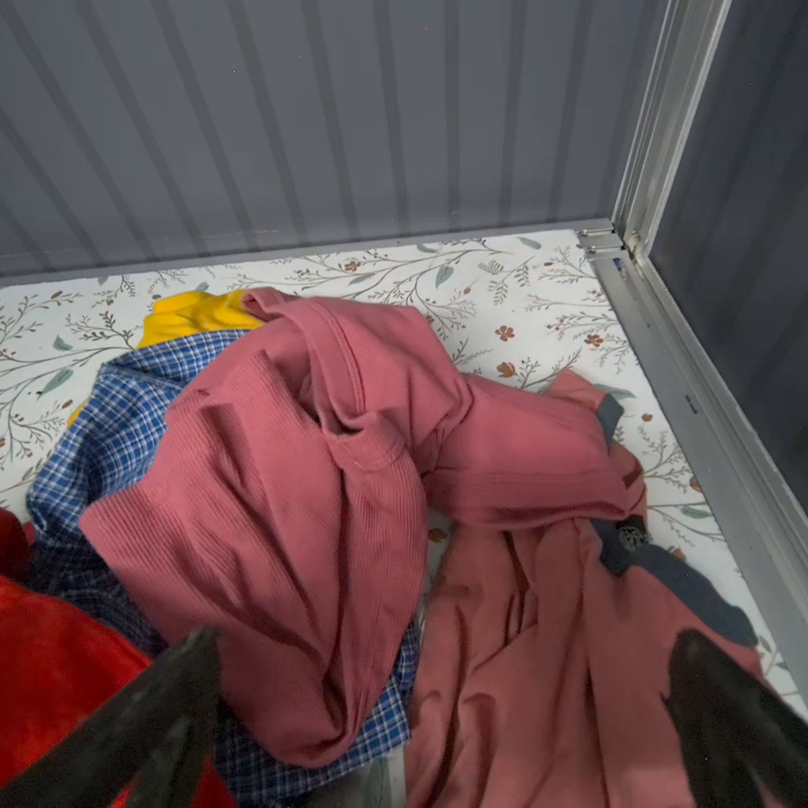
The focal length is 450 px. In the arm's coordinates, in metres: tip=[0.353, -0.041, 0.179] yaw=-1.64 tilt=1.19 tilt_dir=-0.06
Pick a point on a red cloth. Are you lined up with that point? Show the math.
Red cloth: pixel (331, 427)
Going straight down, the gripper lands at: (446, 744)
Error right in the picture: about -0.052 m
Error up in the picture: about 0.107 m
Picture right, in the arm's axes = (cos(yaw), sin(yaw)) = (cos(-1.64), sin(-1.64)) = (-0.069, -0.998)
Picture up, in the arm's axes = (-sin(yaw), cos(yaw)) = (0.998, -0.069)
Move = error right * picture right + error up * picture up = -0.052 * (-0.069, -0.998) + 0.107 * (0.998, -0.069) = (0.110, 0.045) m
New position = tip + move = (0.353, -0.041) + (0.110, 0.045) = (0.463, 0.004) m
Distance to move = sqrt(0.110^2 + 0.045^2) = 0.119 m
Lined up (within 0.02 m)? 0.119 >= 0.02, so no
